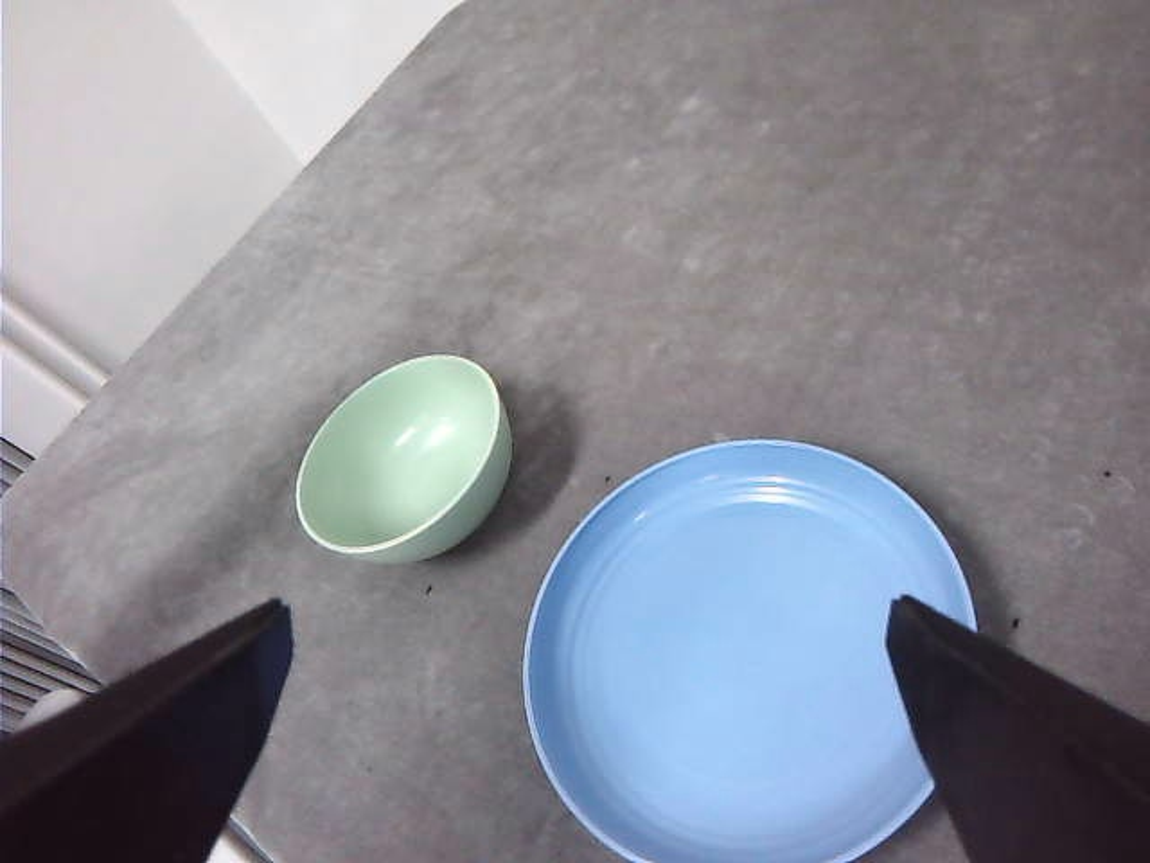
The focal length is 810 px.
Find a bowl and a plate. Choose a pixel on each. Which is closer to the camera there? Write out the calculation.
Bowl: pixel (403, 457), depth: about 53.6 cm
Plate: pixel (746, 644), depth: about 37.1 cm
Comparison: 37.1 < 53.6
Closer: plate
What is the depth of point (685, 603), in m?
0.39
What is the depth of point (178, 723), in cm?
9.5
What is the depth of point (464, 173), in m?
0.71
